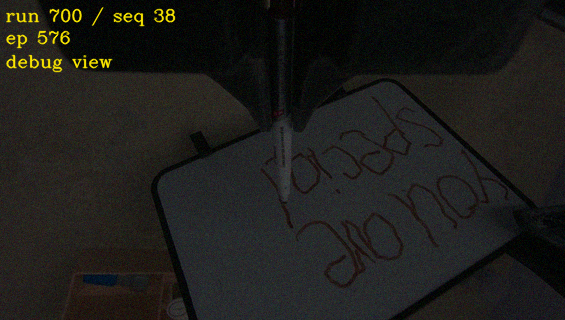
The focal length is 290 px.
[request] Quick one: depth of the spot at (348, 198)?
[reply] 26.1 cm
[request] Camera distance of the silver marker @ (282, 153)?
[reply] 15.7 cm
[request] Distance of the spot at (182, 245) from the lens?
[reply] 24.3 cm
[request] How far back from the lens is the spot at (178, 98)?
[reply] 29.8 cm
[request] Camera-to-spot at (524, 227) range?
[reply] 23.5 cm
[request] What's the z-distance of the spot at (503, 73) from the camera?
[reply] 43.6 cm
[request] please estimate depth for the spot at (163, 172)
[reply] 28.4 cm
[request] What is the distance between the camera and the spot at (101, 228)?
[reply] 31.0 cm
